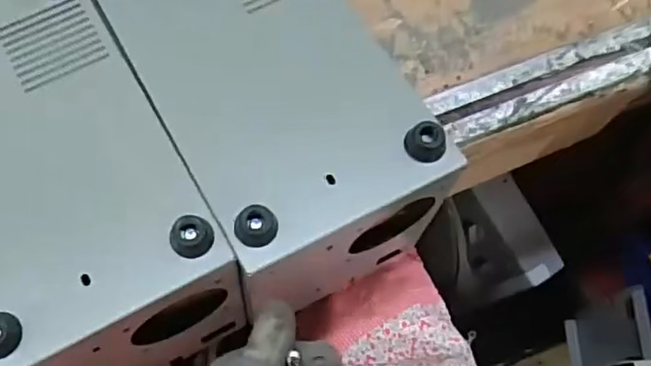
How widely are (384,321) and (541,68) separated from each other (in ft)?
0.72

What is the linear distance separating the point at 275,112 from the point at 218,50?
2.31 inches

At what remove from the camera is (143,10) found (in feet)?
1.35

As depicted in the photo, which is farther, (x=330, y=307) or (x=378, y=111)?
(x=330, y=307)

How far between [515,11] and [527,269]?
0.30m

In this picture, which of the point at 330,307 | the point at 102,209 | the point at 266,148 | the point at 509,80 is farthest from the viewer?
the point at 102,209

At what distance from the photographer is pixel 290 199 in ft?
1.21

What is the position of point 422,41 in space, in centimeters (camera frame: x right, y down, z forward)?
(6.7, -9.9, 44.3)

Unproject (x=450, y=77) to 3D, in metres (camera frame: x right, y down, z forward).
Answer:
(0.084, -0.072, 0.431)

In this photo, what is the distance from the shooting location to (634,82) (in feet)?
1.43

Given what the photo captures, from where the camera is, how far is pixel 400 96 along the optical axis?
0.40 metres

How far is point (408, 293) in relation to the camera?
503 mm

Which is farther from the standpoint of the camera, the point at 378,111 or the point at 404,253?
the point at 404,253

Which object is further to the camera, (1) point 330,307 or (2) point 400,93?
(1) point 330,307

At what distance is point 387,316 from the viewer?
0.48m

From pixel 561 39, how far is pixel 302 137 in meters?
0.20

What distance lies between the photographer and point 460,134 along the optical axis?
0.41 m

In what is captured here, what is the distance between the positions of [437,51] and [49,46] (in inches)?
10.48

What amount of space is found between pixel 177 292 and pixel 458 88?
23.2 cm

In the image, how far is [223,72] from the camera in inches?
15.87

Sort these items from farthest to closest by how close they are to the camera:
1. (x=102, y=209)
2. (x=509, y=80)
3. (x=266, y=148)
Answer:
(x=102, y=209), (x=509, y=80), (x=266, y=148)

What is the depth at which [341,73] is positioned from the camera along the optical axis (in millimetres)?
411

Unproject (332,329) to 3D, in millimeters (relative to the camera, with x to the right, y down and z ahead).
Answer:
(4, 119, 482)
